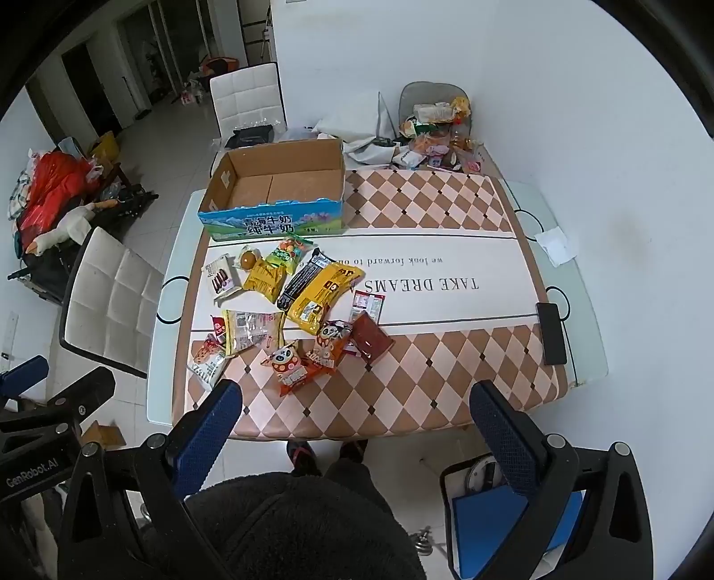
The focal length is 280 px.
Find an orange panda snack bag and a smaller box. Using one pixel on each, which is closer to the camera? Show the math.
Orange panda snack bag: pixel (293, 371), depth ≈ 40.6 cm
Smaller box: pixel (288, 186), depth ≈ 63.8 cm
Depths: 40.6 < 63.8
Answer: orange panda snack bag
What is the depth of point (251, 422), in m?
0.403
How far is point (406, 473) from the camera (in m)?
0.931
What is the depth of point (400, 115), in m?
1.187
